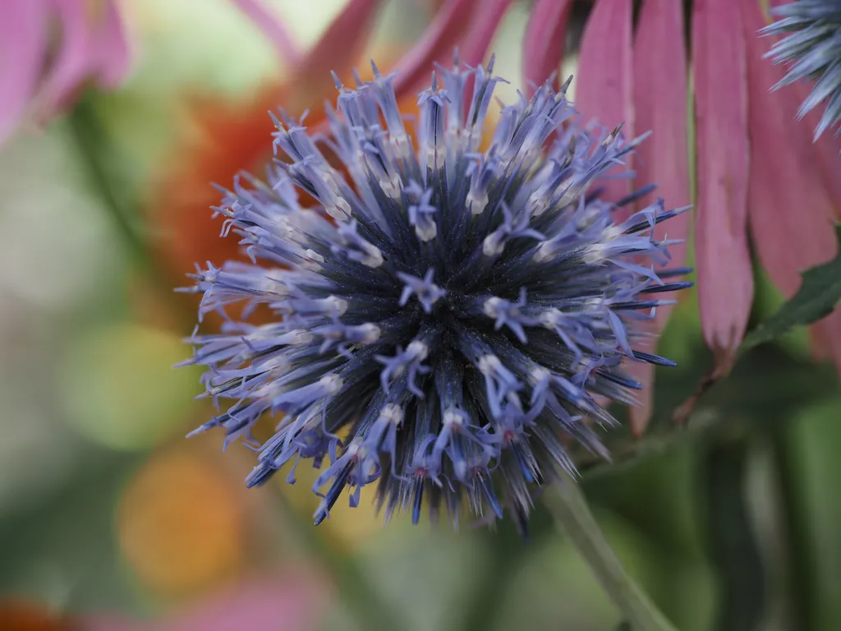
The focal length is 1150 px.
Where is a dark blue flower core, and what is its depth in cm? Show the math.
Location: (431, 299)
Edges: (199, 430), (633, 144)
Size in pixels = √((633 - 199)² + (430 - 144)²) = 520 px
Physical size ≈ 4.3 cm
Distance = focal length · physical size / size in pixels = 1150 · 4.3 / 520 = 9.5 cm
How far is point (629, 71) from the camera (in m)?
0.102
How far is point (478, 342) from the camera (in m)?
0.093
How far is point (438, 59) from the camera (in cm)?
10.9
